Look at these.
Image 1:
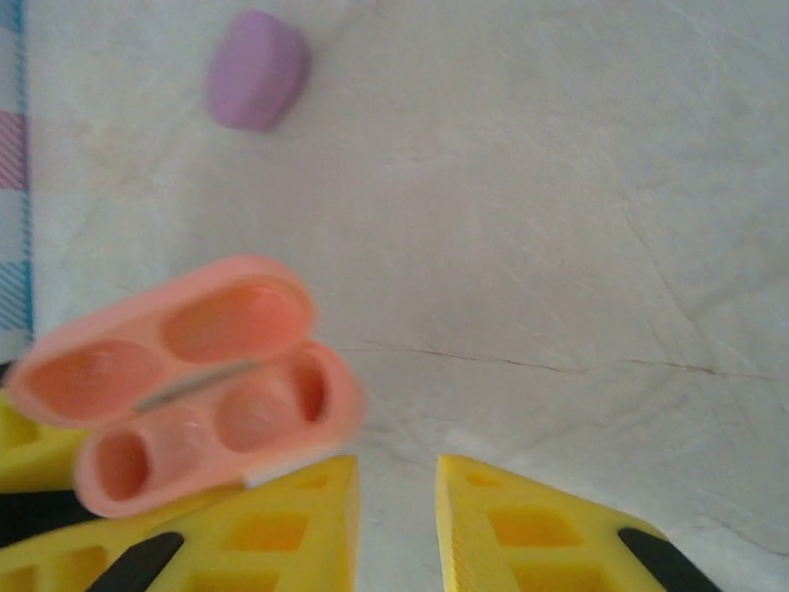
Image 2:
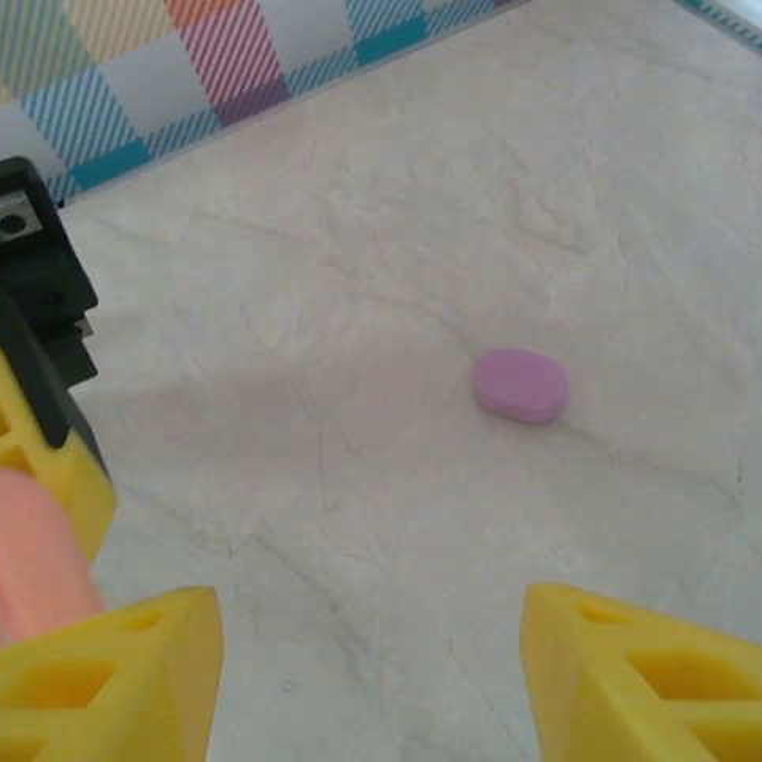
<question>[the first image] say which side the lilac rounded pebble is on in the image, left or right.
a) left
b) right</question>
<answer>a</answer>
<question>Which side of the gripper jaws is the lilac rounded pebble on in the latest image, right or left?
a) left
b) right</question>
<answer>b</answer>
